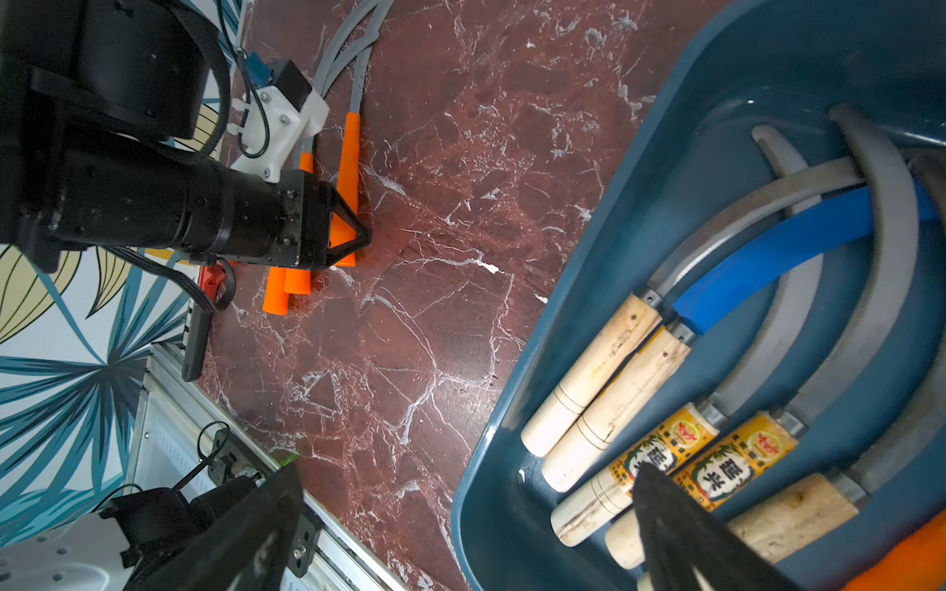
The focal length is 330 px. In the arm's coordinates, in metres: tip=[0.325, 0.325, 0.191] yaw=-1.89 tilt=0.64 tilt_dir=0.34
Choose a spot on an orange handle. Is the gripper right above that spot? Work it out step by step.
Orange handle: pixel (277, 298)
Spot straight below the gripper: (559, 373)
Gap right in the image ≈ -0.304 m
Gap up in the image ≈ 0.050 m
Image right, in the arm's axes = (cos(yaw), sin(yaw)) = (cos(-1.89), sin(-1.89)) = (-0.314, -0.949)
Image up, in the arm's axes = (-sin(yaw), cos(yaw)) = (0.949, -0.314)
Move = gap right · image right + gap up · image up = -0.304 · (-0.314, -0.949) + 0.050 · (0.949, -0.314) = (0.143, 0.273) m
Goal = tip + move = (0.325, 0.325) + (0.143, 0.273) = (0.468, 0.598) m
Length of the move = √(0.143² + 0.273²) = 0.308 m
Lined up (within 0.02 m)? 0.308 ≥ 0.02, so no
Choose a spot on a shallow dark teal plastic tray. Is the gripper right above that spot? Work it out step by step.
Shallow dark teal plastic tray: pixel (783, 58)
Spot straight below the gripper: (559, 373)
Gap right in the image ≈ 0.118 m
Gap up in the image ≈ 0.165 m
Image right, in the arm's axes = (cos(yaw), sin(yaw)) = (cos(-1.89), sin(-1.89)) = (-0.314, -0.949)
Image up, in the arm's axes = (-sin(yaw), cos(yaw)) = (0.949, -0.314)
Move = gap right · image right + gap up · image up = 0.118 · (-0.314, -0.949) + 0.165 · (0.949, -0.314) = (0.120, -0.164) m
Goal = tip + move = (0.325, 0.325) + (0.120, -0.164) = (0.445, 0.161) m
Length of the move = √(0.120² + (-0.164)²) = 0.203 m
Lined up (within 0.02 m)? 0.203 ≥ 0.02, so no
